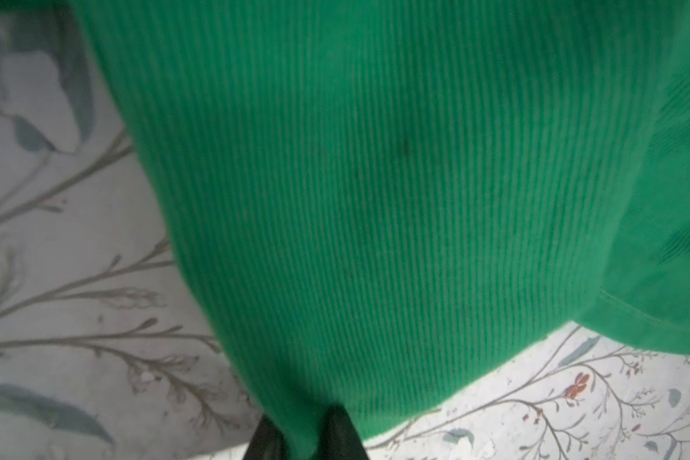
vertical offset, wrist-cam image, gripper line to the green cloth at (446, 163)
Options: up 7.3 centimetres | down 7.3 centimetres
up 7.3 centimetres
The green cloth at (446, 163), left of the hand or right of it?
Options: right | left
right
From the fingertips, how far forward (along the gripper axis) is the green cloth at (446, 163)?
0.8 centimetres
